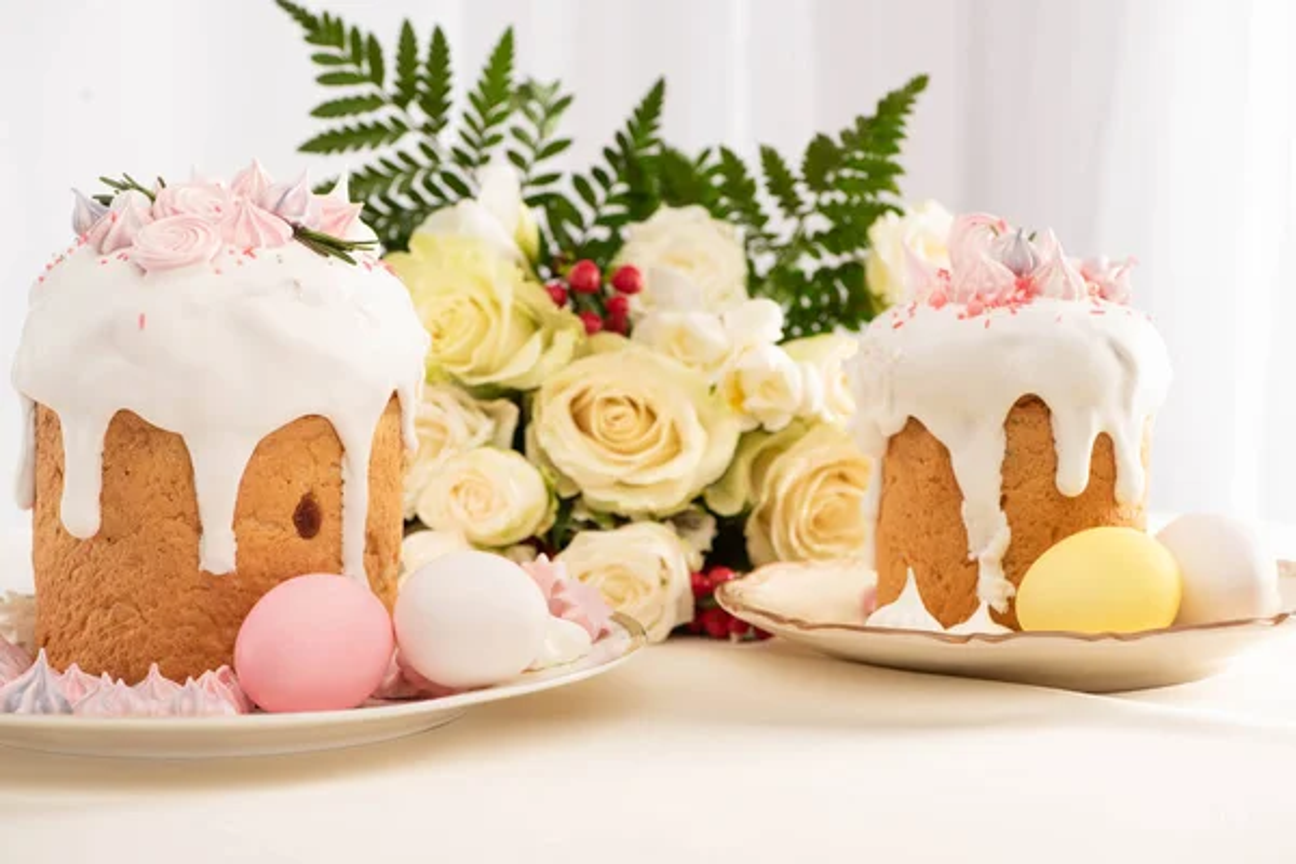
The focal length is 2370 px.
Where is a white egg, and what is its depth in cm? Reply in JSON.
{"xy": [469, 621], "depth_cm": 79.4}
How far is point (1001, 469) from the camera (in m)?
0.933
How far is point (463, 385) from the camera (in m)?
1.073
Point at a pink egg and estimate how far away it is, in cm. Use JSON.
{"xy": [314, 644], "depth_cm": 77.9}
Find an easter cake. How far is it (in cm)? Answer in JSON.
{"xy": [208, 415], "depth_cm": 81.3}
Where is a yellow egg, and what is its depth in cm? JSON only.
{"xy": [1102, 584], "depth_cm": 88.3}
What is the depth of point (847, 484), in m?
1.065
